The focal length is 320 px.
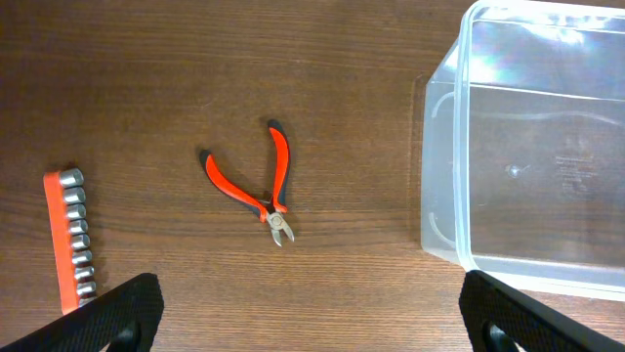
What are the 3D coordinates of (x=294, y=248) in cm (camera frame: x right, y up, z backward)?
(-1.7, -6.2, -27.6)

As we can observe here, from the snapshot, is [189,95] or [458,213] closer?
[458,213]

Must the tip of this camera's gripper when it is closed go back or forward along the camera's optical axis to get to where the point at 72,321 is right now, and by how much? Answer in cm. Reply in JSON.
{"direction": "back", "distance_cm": 3.1}

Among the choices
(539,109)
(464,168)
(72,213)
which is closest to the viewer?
(464,168)

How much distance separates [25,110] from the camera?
0.957ft

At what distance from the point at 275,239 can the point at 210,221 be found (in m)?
0.060

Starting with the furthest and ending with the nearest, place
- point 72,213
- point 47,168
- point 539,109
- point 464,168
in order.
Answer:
point 539,109 → point 47,168 → point 72,213 → point 464,168

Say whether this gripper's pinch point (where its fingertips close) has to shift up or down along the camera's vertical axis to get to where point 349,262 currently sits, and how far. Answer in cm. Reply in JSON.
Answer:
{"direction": "down", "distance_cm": 4.0}

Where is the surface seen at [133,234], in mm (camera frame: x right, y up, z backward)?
(-158, -50, -275)

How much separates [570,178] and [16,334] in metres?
0.501

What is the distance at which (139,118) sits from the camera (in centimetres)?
29.3

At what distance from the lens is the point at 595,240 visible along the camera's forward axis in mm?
283

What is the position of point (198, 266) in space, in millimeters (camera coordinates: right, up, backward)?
(-99, -77, -272)

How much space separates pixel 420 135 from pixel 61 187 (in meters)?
0.317

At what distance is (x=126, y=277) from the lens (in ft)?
0.880

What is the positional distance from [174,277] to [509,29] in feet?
1.079

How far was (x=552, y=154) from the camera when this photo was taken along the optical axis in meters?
0.296

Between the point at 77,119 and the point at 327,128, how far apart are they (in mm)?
232

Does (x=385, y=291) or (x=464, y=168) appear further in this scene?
(x=385, y=291)

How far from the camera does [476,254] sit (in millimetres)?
280

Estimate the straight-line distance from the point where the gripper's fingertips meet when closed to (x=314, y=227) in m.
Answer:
0.185

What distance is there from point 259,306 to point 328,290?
60 mm

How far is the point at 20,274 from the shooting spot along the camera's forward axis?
0.266m

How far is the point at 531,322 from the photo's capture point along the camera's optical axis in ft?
0.216

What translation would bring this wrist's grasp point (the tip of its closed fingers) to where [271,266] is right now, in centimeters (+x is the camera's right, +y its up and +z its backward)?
(-3.5, -4.3, -17.8)

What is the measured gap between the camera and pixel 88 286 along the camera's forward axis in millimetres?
258
